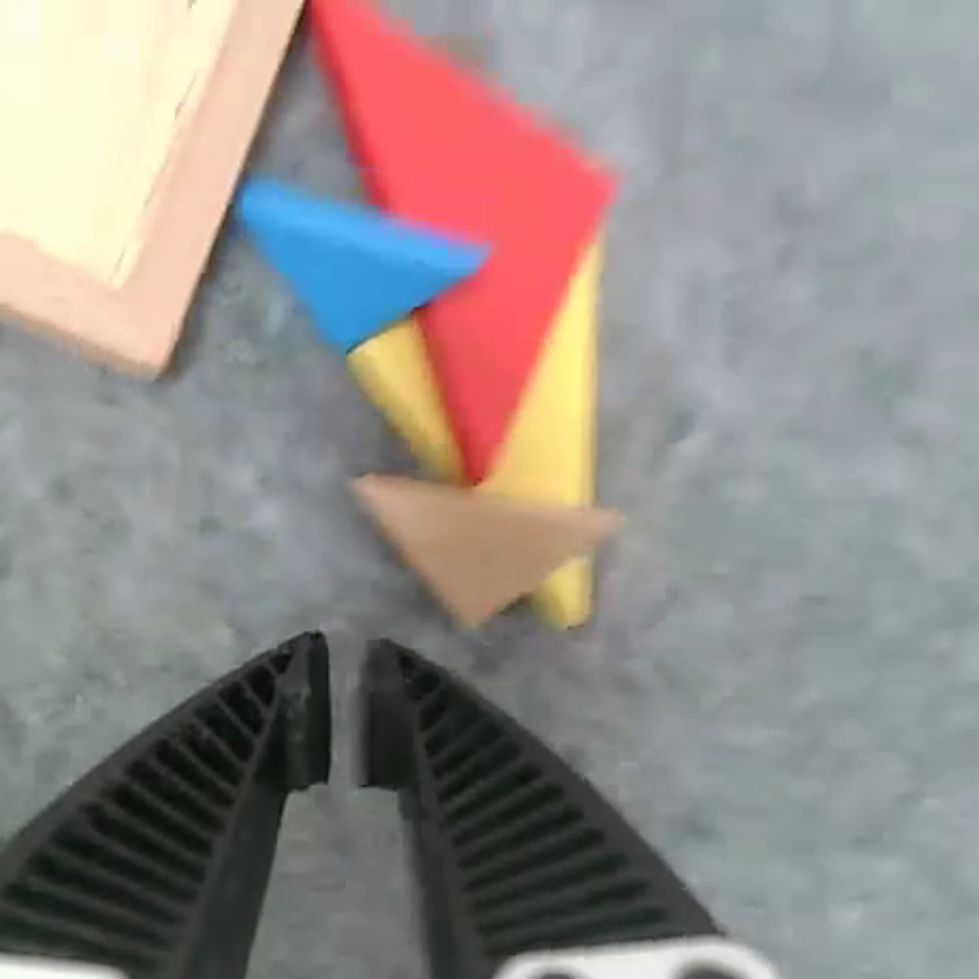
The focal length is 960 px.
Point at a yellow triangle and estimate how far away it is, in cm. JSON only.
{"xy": [559, 427], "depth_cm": 18.8}
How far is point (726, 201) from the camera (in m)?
0.23
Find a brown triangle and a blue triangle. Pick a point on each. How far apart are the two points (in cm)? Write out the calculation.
Brown triangle: at (474, 544), depth ≈ 17.6 cm
Blue triangle: at (338, 261), depth ≈ 16.5 cm
Difference in the image plane ≈ 5.5 cm
Depth difference = 17.6 - 16.5 = 1.1 cm
Total distance = sqrt(difference in the image plane^2 + depth difference^2) = sqrt(5.5^2 + 1.1^2) = 5.6 cm
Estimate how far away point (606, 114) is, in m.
0.21
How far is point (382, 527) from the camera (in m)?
0.18
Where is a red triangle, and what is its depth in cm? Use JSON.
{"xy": [457, 169], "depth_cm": 17.6}
